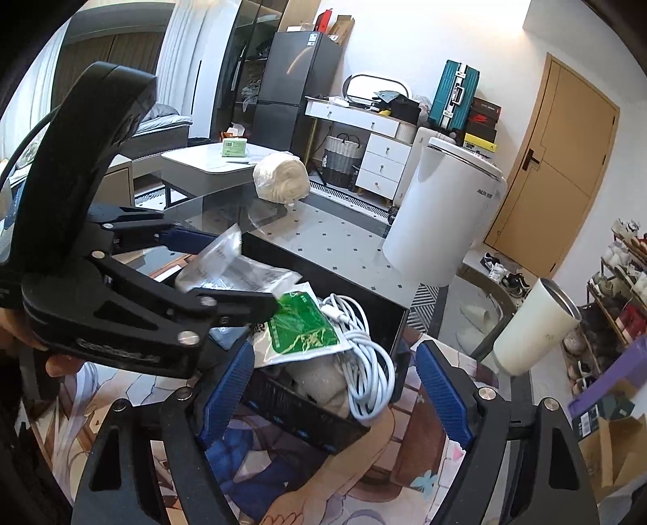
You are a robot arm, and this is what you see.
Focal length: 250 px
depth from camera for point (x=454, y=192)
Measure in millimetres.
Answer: That's 305mm.
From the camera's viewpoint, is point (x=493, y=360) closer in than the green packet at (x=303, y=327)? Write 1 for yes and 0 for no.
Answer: 0
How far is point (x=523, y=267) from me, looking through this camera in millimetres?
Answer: Close to 1977mm.
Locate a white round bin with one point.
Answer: (x=441, y=218)
